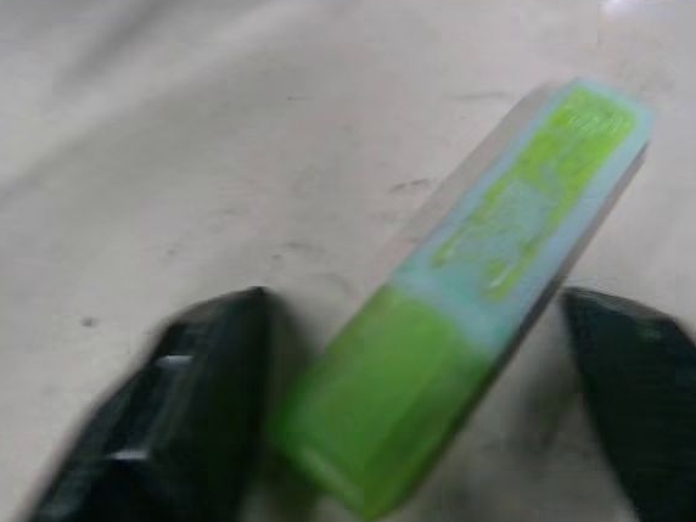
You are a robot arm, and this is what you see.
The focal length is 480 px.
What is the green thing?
It looks like a long rectangular block or stick with a pale blue section, but exactly what it is isn't clear.
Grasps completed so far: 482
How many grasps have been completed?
482 grasps have been completed so far.
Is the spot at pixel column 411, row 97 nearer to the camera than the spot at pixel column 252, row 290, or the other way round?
spot at pixel column 252, row 290
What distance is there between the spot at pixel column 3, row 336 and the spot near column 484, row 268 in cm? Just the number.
9.7
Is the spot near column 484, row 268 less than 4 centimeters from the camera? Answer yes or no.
no
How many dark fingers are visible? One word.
Two
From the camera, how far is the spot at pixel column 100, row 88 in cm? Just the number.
13.2
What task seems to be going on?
The gripper seems to be lining up to grasp a long, block-like item lying on a pale surface.
